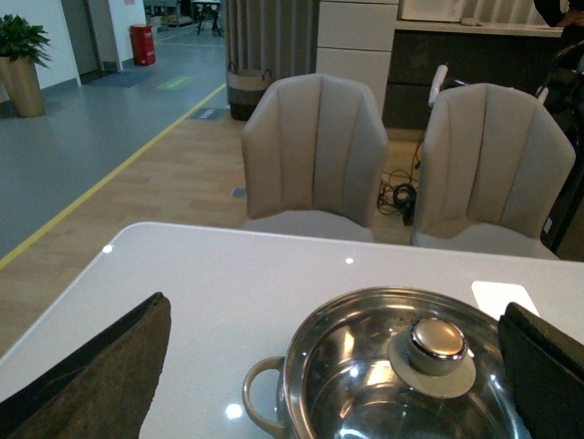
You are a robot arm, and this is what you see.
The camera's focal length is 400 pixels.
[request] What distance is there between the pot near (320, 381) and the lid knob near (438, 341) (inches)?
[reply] Roughly 5.6 in
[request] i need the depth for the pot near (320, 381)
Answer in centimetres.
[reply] Roughly 39.7 cm
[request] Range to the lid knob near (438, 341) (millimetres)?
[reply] Roughly 305 mm
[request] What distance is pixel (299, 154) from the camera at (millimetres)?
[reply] Roughly 1418 mm
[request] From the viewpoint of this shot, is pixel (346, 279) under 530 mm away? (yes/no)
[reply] No
